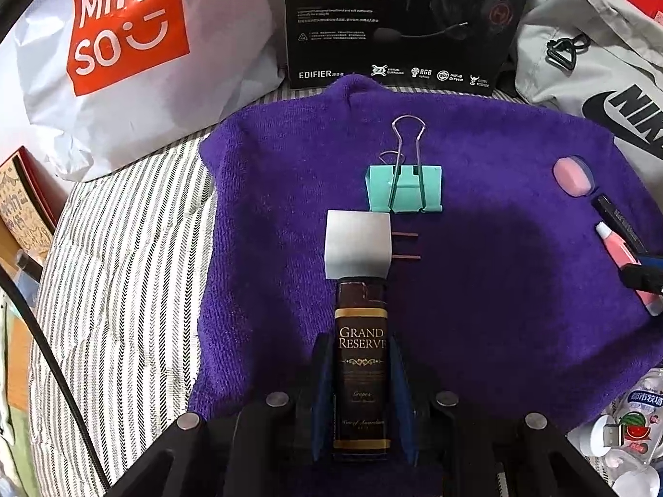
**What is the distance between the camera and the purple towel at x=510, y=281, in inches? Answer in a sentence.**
The purple towel at x=510, y=281 is at a depth of 5.9 in.

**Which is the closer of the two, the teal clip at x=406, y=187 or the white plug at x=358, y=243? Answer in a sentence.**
In this photo, of the teal clip at x=406, y=187 and the white plug at x=358, y=243, the one closer to the camera is the white plug.

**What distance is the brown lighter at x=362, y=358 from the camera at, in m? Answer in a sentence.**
The brown lighter at x=362, y=358 appears at a camera distance of 0.116 m.

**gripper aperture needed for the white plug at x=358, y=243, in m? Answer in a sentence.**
Side to side, the width of the white plug at x=358, y=243 is about 0.028 m.

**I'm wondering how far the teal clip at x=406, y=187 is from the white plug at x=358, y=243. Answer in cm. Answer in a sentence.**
Measured in 3D, the distance from the white plug at x=358, y=243 to the teal clip at x=406, y=187 is 5.4 cm.

